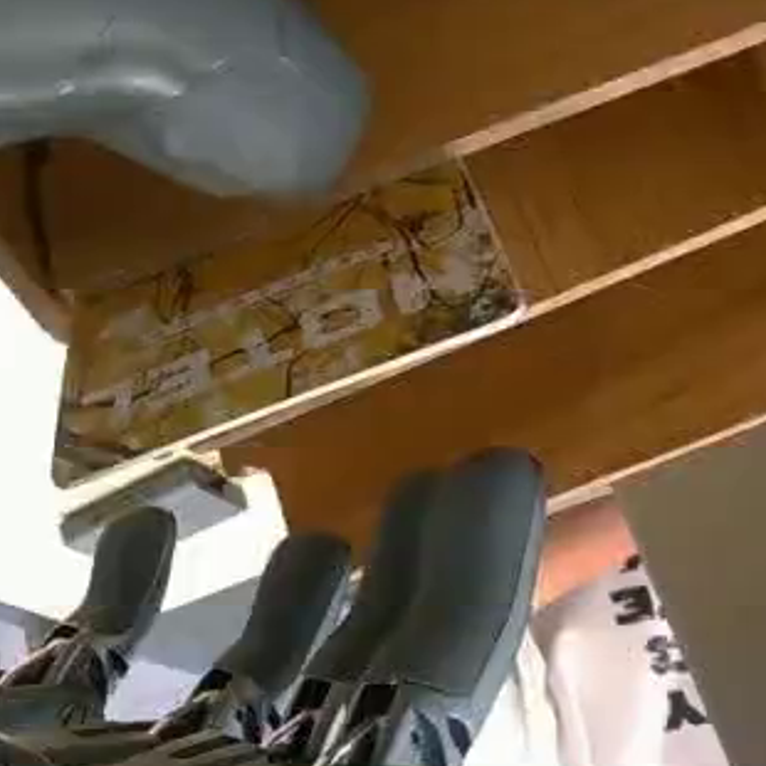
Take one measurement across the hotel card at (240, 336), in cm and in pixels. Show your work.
Real span ≈ 5.4 cm
Edge pixels: (62, 403), (495, 242)
Apparent span = √((495 - 62)² + (403 - 242)²) = 462 px
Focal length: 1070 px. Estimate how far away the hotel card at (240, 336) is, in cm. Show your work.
Depth = focal length · real span / apparent span = 1070 · 5.4 / 462 = 12.5 cm
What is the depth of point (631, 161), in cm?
15.6
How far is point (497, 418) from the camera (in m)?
0.185
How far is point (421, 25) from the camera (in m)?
0.138
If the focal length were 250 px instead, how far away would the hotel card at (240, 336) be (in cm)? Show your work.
Depth = focal length · real span / apparent span = 250 · 5.4 / 462 = 2.9 cm
